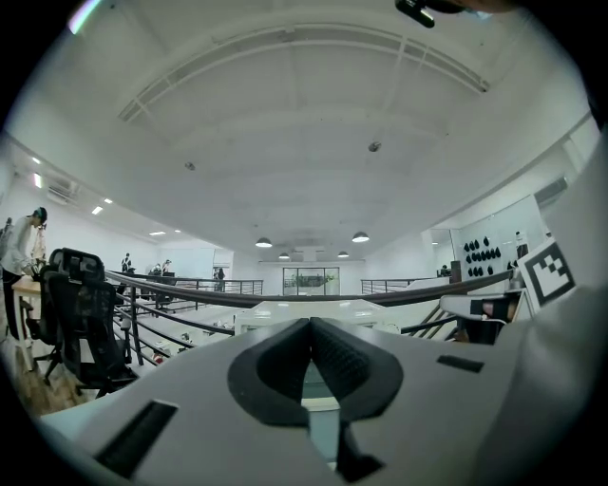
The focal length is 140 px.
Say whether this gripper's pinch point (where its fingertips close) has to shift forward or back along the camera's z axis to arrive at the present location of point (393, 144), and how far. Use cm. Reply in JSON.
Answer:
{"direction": "forward", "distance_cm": 208.9}

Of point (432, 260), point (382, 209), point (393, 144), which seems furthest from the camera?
point (382, 209)

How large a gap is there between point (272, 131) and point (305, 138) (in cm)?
60.5

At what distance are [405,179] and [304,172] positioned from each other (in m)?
2.514

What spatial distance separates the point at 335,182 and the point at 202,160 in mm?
3053

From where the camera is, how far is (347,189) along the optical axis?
3.509m

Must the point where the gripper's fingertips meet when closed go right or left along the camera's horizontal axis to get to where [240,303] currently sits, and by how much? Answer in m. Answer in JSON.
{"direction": "left", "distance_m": 0.375}

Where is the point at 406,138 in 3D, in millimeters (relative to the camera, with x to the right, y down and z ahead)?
(1879, -2068, 1998)

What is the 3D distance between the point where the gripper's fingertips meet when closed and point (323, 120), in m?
2.816

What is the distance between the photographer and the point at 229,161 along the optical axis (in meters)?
2.535

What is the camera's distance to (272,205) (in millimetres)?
4055

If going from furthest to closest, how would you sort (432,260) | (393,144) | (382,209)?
(382,209) > (432,260) > (393,144)

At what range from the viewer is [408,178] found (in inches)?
115.22

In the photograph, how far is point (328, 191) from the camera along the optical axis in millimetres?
3606

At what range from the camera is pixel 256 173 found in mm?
2959

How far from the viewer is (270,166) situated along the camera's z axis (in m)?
2.836

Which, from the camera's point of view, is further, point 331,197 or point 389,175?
point 331,197

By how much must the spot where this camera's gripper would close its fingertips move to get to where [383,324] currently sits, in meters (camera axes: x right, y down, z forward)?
(0.180, 0.137, 0.194)

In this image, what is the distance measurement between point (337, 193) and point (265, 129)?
2306mm

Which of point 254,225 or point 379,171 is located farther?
point 254,225

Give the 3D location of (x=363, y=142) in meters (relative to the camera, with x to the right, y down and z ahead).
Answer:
(1.075, -1.986, 2.269)

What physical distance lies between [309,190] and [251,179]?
146.5 centimetres

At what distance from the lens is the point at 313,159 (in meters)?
2.733

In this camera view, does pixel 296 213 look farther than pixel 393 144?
Yes

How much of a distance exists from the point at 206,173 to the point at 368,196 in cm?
408.5

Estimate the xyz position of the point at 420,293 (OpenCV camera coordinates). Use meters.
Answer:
(0.664, 0.273, 0.689)

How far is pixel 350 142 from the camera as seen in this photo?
2.300 m
